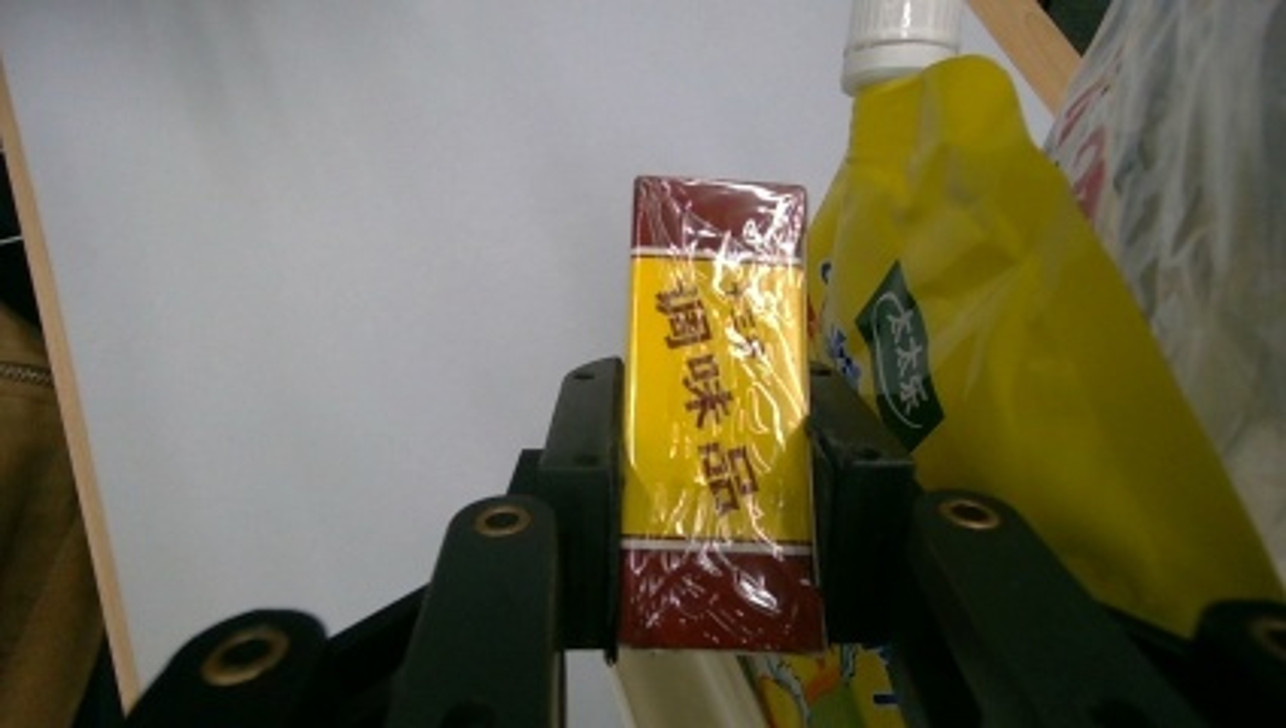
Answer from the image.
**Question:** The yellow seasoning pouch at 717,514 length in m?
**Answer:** Around 0.062 metres long.

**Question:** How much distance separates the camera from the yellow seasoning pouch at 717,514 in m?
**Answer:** Approximately 0.083 metres.

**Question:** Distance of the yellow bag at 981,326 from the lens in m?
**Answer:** The camera is 0.095 metres from the yellow bag at 981,326.

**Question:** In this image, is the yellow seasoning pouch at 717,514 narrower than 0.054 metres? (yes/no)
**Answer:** yes

